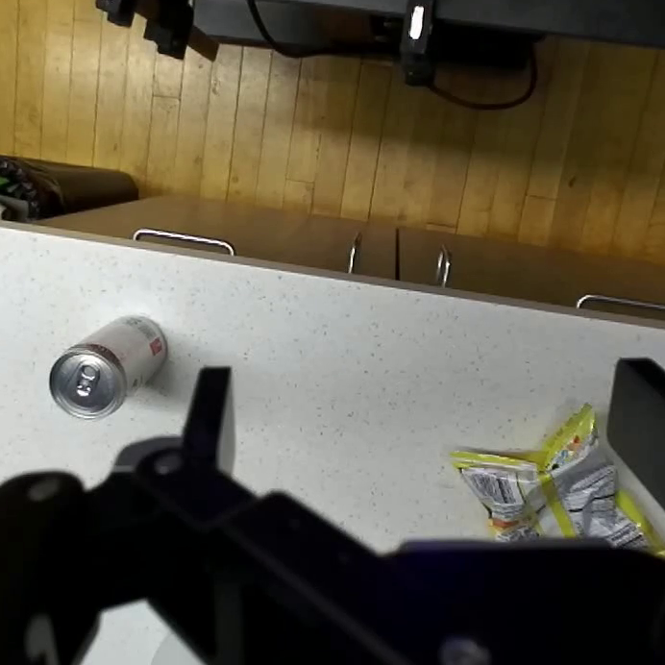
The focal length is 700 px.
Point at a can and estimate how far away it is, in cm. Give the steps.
Pixel: (103, 370)
Endpoints: (89, 336), (128, 396)
Size in the image = √((128 − 89)² + (396 − 336)²) = 72 px
True size ≈ 5.1 cm
Distance = focal length × true size ÷ size in the image = 700 × 5.1 ÷ 72 = 49.6 cm
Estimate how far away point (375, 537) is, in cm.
61.2
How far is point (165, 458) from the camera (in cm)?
11.7
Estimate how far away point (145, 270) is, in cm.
58.2
